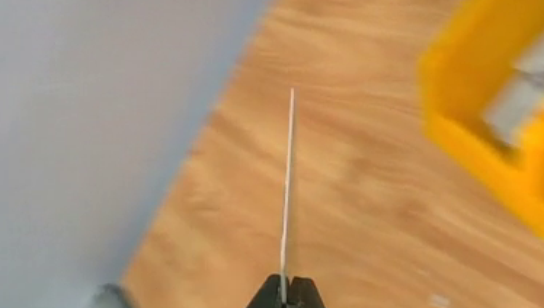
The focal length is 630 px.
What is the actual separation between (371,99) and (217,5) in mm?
336

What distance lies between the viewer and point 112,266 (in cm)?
87.8

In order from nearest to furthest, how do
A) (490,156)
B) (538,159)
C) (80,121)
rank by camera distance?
(538,159), (490,156), (80,121)

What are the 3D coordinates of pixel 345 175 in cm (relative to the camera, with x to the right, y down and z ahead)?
(6.9, 2.0, 57.7)

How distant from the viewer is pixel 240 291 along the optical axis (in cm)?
62.9

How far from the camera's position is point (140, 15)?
80.8cm

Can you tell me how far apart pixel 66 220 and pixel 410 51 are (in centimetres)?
50.5

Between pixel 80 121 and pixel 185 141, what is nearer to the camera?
pixel 80 121

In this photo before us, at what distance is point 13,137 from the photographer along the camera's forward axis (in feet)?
2.562

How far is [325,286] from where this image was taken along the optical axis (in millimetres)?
537

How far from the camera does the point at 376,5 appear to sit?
0.649 metres

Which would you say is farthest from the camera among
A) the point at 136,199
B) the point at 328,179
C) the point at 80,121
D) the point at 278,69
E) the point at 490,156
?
the point at 136,199

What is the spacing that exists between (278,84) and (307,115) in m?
0.085

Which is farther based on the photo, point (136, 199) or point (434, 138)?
point (136, 199)

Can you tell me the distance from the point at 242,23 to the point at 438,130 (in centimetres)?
46.9

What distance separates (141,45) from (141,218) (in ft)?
0.767

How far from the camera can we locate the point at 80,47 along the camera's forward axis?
2.587 feet

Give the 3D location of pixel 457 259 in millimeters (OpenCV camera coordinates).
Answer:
(135, 77, 441)

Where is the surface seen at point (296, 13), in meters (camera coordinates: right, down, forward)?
(0.031, -0.167, 0.769)

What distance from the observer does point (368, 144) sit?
571mm

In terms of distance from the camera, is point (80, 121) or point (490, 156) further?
point (80, 121)

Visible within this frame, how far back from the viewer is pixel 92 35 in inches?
31.11

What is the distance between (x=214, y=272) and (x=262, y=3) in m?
0.387
